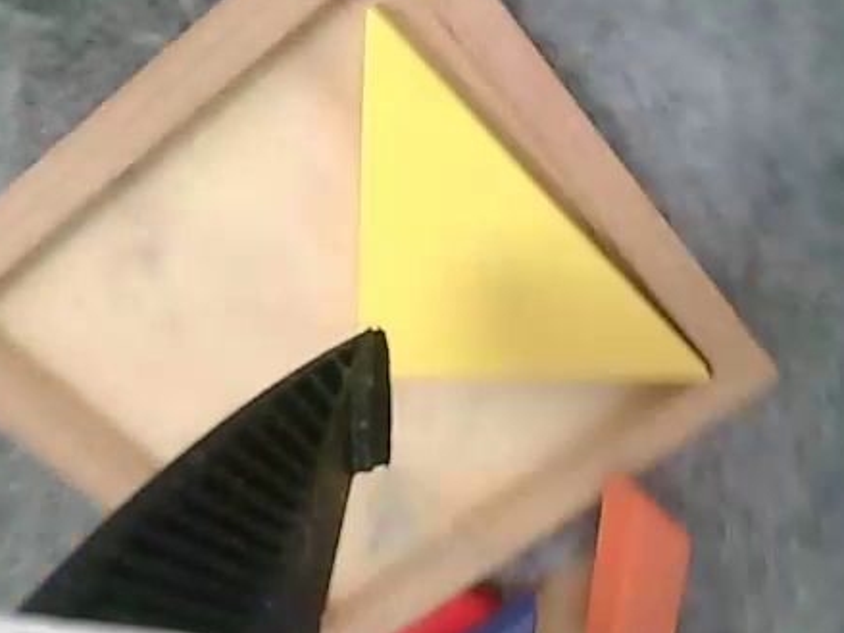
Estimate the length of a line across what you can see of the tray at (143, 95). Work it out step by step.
Actual size ≈ 12.6 cm
Edge pixels: (126, 83), (523, 546)
Size in pixels = √((523 - 126)² + (546 - 83)²) = 610 px
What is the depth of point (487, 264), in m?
0.160
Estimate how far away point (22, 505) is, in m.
0.183
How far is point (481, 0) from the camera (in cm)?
14.4
